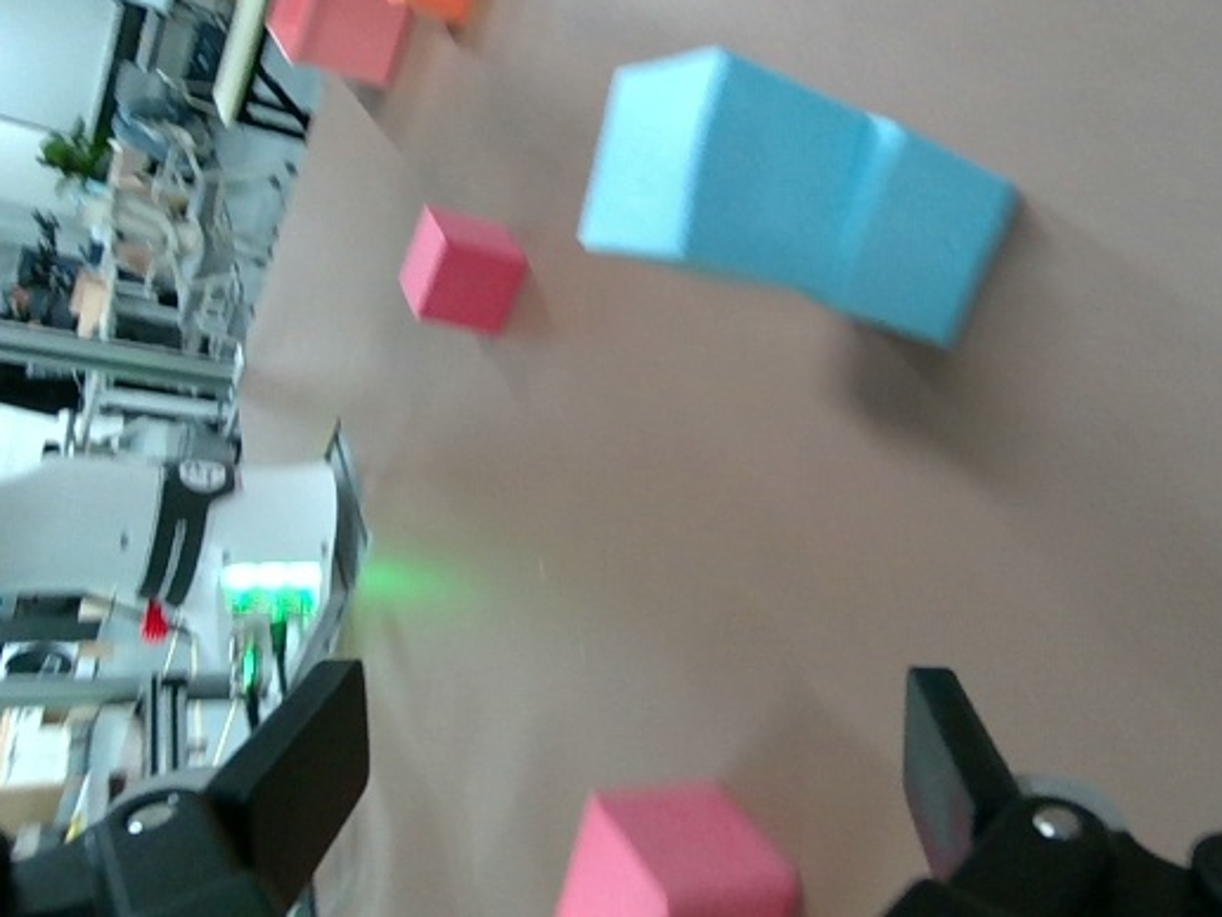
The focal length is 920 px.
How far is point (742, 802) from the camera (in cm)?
35.7
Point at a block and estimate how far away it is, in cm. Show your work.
Location: (664, 851)
Opposite edges: (574, 850), (777, 850)
Apparent size = 777 - 574 = 203 px
Real size: about 7.4 cm
Distance = focal length * real size / apparent size = 920 * 7.4 / 203 = 33.5 cm
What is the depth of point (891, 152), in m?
0.28
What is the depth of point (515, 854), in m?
0.49
